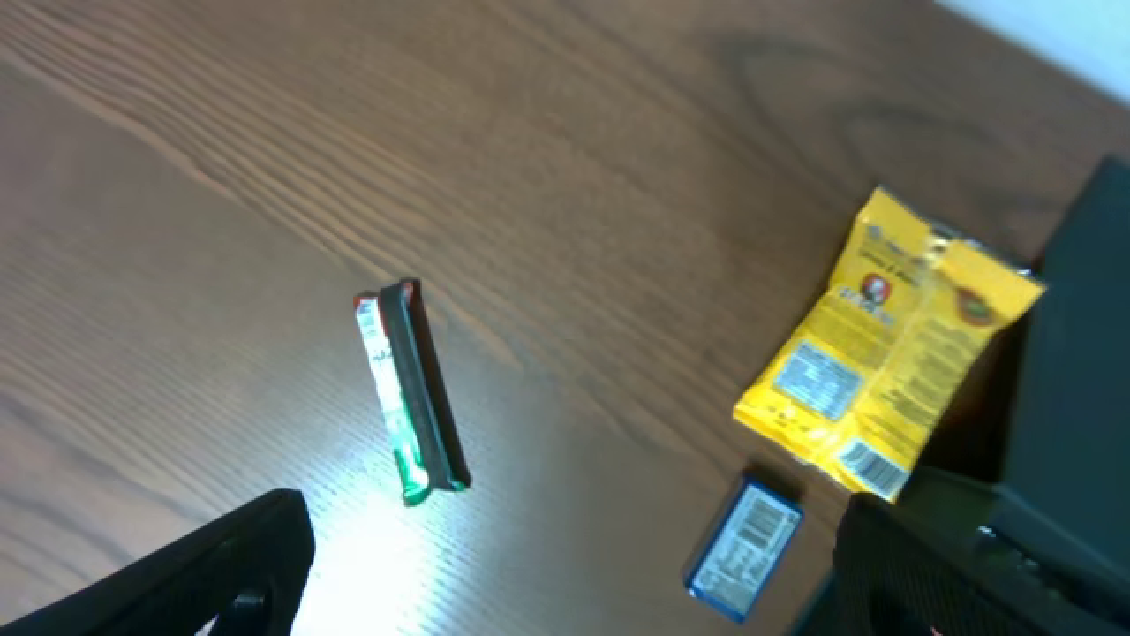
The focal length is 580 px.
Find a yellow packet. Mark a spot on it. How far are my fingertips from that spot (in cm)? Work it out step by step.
Where the fingertips would meet: at (563, 521), depth ≈ 9.5 cm
Yellow packet: at (850, 396), depth ≈ 33.7 cm
Ahead = object depth - fingertip depth = 33.7 - 9.5 = 24.2 cm
Right of the fingertips ≈ 16.6 cm
Down from the fingertips ≈ 1.2 cm
Total distance = √(ahead² + right² + down²) = √(24.2² + 16.6² + 1.2²) = 29.4 cm
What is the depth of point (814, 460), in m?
0.346
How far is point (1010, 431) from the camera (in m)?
0.296
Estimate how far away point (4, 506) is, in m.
0.372
